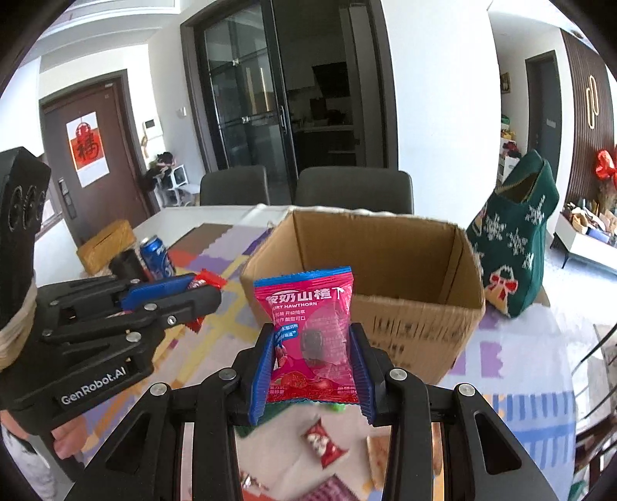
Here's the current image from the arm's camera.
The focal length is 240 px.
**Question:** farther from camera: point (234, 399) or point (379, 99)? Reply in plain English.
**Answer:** Measured from the camera, the farther of point (234, 399) and point (379, 99) is point (379, 99).

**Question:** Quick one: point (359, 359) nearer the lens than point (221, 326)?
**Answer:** Yes.

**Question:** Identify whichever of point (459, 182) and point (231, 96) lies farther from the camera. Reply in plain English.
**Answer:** Seen from the camera, of point (459, 182) and point (231, 96) the further one is point (231, 96).

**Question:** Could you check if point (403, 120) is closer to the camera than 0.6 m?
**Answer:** No.

